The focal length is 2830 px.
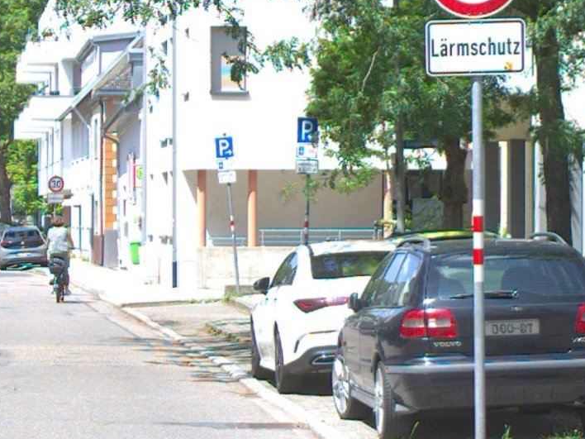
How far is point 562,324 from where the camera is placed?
63.7 feet

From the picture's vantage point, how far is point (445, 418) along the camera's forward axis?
20.1 m

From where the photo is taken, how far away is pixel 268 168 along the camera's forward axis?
6506cm

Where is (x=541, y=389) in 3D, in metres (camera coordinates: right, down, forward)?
(1.69, 1.15, 19.33)

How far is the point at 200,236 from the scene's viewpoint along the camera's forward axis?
6535 cm

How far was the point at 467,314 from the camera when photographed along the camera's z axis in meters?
19.4

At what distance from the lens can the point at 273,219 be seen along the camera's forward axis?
6509cm

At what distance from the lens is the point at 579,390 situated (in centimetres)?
1929

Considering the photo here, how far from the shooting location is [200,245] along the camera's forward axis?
214 ft

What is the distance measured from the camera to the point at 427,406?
64.4 feet
